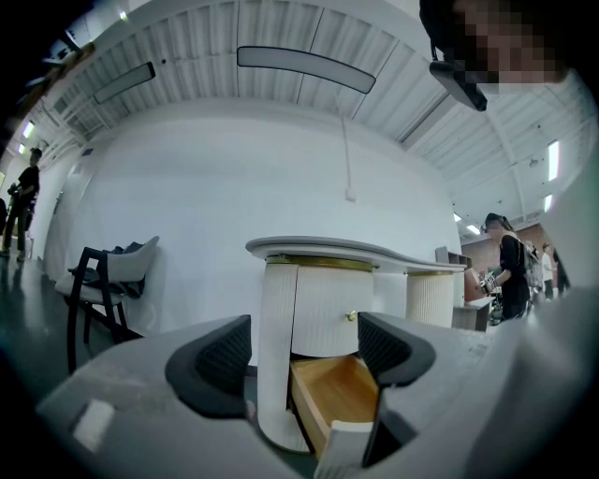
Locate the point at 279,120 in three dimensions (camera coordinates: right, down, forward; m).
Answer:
(-0.229, -1.169, 1.101)

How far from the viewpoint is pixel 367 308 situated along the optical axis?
34.3 cm

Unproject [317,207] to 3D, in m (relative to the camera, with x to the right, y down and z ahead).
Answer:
(0.101, -0.239, 0.961)

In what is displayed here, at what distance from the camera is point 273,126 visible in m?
1.06

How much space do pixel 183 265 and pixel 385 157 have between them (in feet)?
6.69

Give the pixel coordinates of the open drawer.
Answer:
(342, 398)

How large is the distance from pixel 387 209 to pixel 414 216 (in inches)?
14.96

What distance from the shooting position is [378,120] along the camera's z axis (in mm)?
1291

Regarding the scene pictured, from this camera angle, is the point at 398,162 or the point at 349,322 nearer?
the point at 349,322

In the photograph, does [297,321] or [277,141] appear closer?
[297,321]

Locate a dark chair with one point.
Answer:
[98,282]

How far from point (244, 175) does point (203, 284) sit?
75.9cm

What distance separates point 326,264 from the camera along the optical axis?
0.34 m

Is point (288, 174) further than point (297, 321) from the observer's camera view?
Yes

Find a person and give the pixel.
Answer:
(510, 267)

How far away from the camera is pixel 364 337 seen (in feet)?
0.31

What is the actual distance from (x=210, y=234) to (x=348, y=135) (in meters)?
1.59

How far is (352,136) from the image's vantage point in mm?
1262

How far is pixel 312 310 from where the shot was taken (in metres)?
0.31

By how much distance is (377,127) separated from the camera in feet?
4.58
